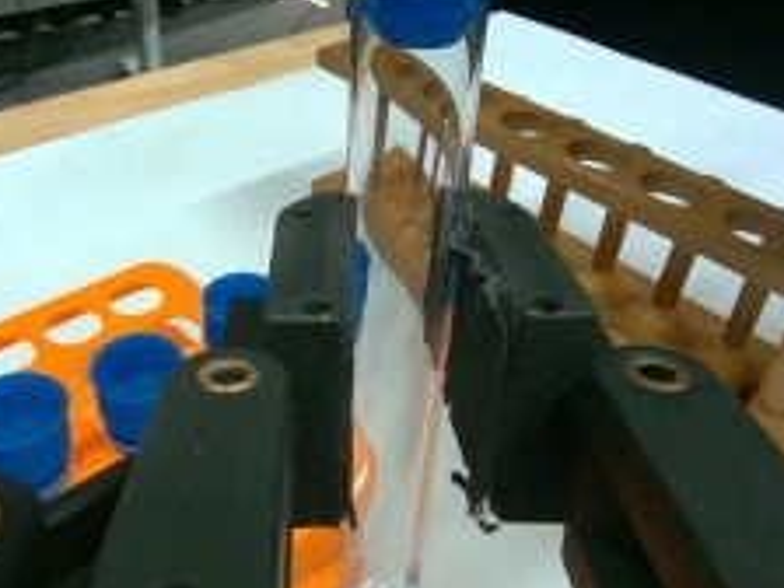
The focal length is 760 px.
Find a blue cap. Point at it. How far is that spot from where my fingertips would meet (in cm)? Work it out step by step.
Where the fingertips would meet: pixel (390, 282), depth ≈ 11.4 cm
Blue cap: pixel (131, 365), depth ≈ 13.6 cm
Ahead = object depth − fingertip depth = 13.6 − 11.4 = 2.2 cm
Right of the fingertips ≈ -4.4 cm
Down from the fingertips ≈ 1.6 cm
Distance = √(ahead² + right² + down²) = √(2.2² + (-4.4)² + 1.6²) = 5.2 cm
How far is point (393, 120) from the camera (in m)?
0.07
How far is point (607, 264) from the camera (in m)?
0.33
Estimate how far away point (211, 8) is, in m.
2.48
